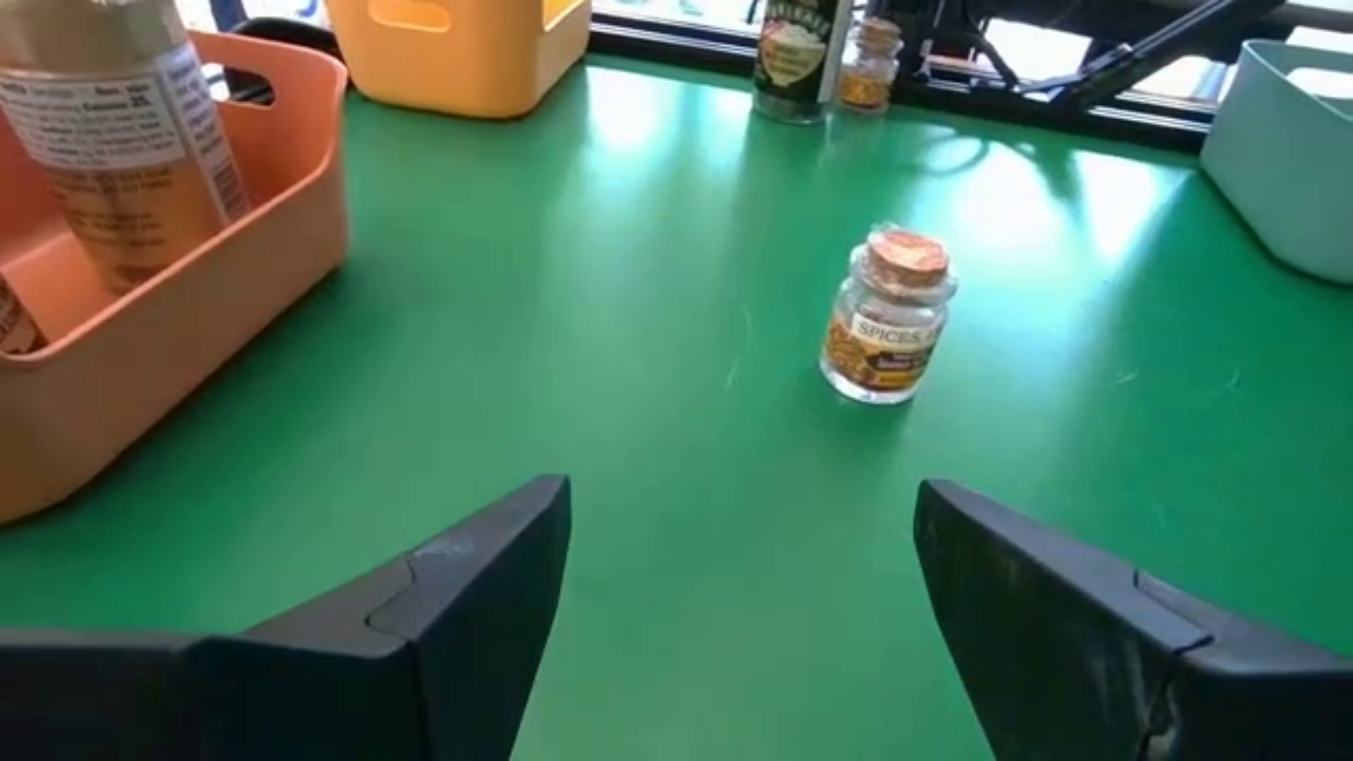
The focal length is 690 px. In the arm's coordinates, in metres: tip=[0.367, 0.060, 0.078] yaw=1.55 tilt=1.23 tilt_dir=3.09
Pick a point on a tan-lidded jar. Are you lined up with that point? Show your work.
Tan-lidded jar: pixel (106, 98)
Where the gripper would land if it went straight down: (696, 741)
Error right in the image ≈ -0.190 m
Error up in the image ≈ 0.149 m
Image right, in the arm's axes = (cos(yaw), sin(yaw)) = (cos(1.55), sin(1.55)) = (0.021, 1.000)
Image up, in the arm's axes = (-sin(yaw), cos(yaw)) = (-1.000, 0.021)
Move = error right × image right + error up × image up = -0.190 × (0.021, 1.000) + 0.149 × (-1.000, 0.021) = (-0.153, -0.187) m
Goal = tip + move = (0.367, 0.060) + (-0.153, -0.187) = (0.214, -0.127) m
Length of the move = √((-0.153)² + (-0.187)²) = 0.242 m
Lined up (within 0.02 m)? 0.242 ≥ 0.02, so no
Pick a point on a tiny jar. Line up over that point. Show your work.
Tiny jar: pixel (891, 313)
Where the gripper would land if it went straight down: (696, 741)
Error right in the image ≈ 0.066 m
Error up in the image ≈ 0.127 m
Image right, in the arm's axes = (cos(yaw), sin(yaw)) = (cos(1.55), sin(1.55)) = (0.021, 1.000)
Image up, in the arm's axes = (-sin(yaw), cos(yaw)) = (-1.000, 0.021)
Move = error right × image right + error up × image up = 0.066 × (0.021, 1.000) + 0.127 × (-1.000, 0.021) = (-0.126, 0.069) m
Goal = tip + move = (0.367, 0.060) + (-0.126, 0.069) = (0.241, 0.129) m
Length of the move = √((-0.126)² + 0.069²) = 0.144 m
Already lined up (within 0.02 m)? 0.144 ≥ 0.02, so no
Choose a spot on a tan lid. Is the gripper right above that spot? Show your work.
Tan lid: pixel (910, 254)
Where the gripper would land if it went straight down: (696, 741)
Error right in the image ≈ 0.070 m
Error up in the image ≈ 0.137 m
Image right, in the arm's axes = (cos(yaw), sin(yaw)) = (cos(1.55), sin(1.55)) = (0.021, 1.000)
Image up, in the arm's axes = (-sin(yaw), cos(yaw)) = (-1.000, 0.021)
Move = error right × image right + error up × image up = 0.070 × (0.021, 1.000) + 0.137 × (-1.000, 0.021) = (-0.136, 0.073) m
Goal = tip + move = (0.367, 0.060) + (-0.136, 0.073) = (0.231, 0.133) m
Length of the move = √((-0.136)² + 0.073²) = 0.154 m
Lined up (within 0.02 m)? 0.154 ≥ 0.02, so no
